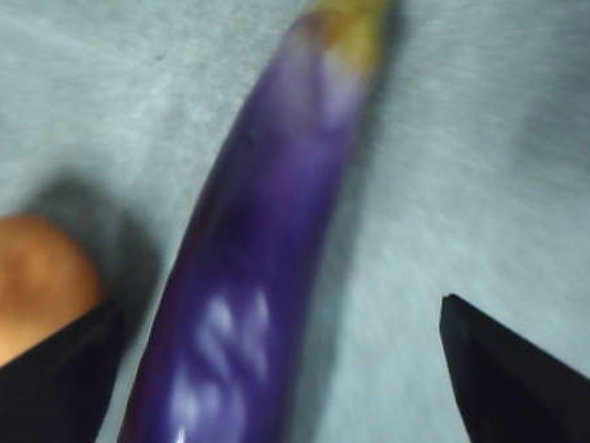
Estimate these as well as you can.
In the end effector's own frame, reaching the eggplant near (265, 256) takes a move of 0.5 cm to the left, 0.1 cm up and 2.3 cm forward.
